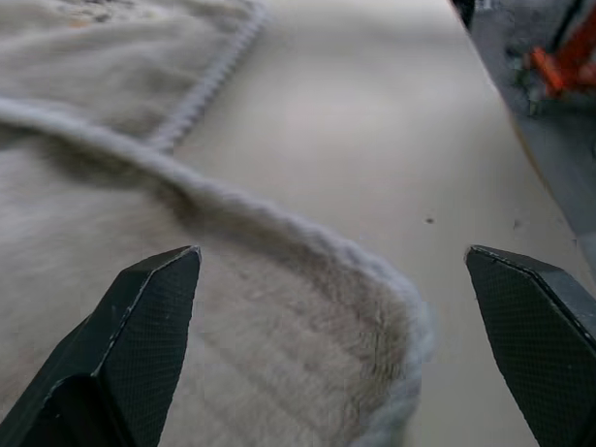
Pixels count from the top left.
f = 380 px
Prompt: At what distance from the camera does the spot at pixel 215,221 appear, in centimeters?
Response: 14.5 cm

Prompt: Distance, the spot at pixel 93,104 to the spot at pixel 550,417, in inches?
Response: 8.9 in

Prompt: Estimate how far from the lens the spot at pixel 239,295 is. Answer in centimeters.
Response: 13.0 cm

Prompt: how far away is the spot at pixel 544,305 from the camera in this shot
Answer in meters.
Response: 0.068 m

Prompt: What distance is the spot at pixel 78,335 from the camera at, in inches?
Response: 2.4 in

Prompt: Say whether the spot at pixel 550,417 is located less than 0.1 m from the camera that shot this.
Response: yes

